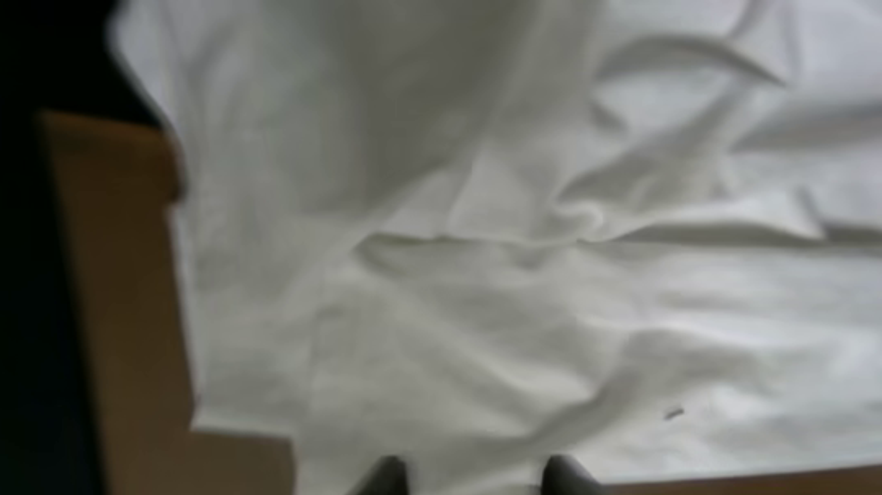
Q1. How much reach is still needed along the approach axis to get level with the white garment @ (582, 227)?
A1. Approx. 13.3 centimeters

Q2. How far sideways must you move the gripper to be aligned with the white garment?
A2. Right: 4.3 centimeters

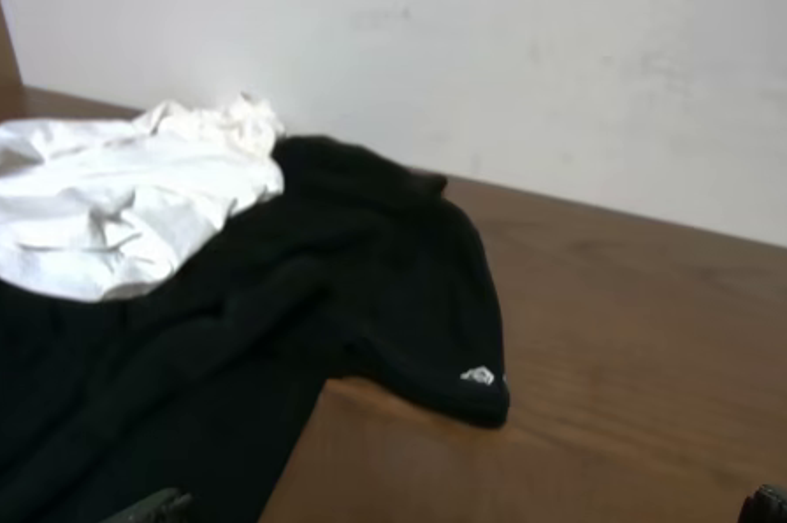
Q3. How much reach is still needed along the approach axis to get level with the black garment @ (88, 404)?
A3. Approx. 14.7 centimeters

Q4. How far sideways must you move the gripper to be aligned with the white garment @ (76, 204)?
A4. Left: 25.0 centimeters

